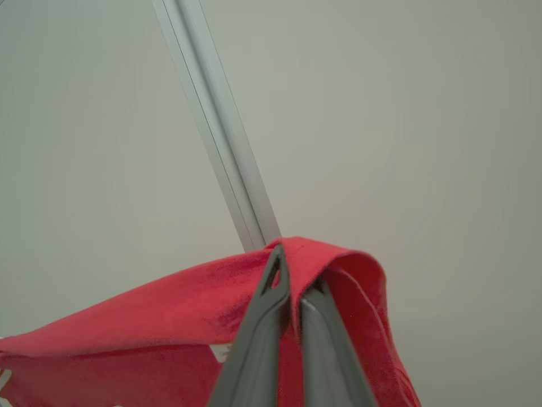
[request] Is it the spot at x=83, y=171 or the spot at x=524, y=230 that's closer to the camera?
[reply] The spot at x=524, y=230 is nearer the lens.
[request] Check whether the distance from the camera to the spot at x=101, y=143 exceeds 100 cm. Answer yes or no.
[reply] no
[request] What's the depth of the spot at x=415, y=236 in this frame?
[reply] The spot at x=415, y=236 sits about 34.6 cm away.
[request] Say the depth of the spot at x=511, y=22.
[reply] The camera is 28.3 cm from the spot at x=511, y=22.
